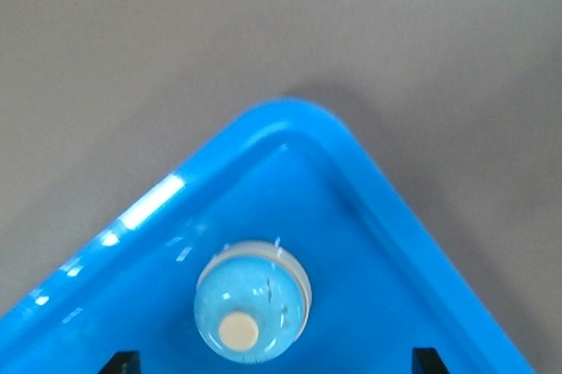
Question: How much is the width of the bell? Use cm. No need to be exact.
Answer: 6 cm

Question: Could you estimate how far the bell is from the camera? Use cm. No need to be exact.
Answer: 23 cm

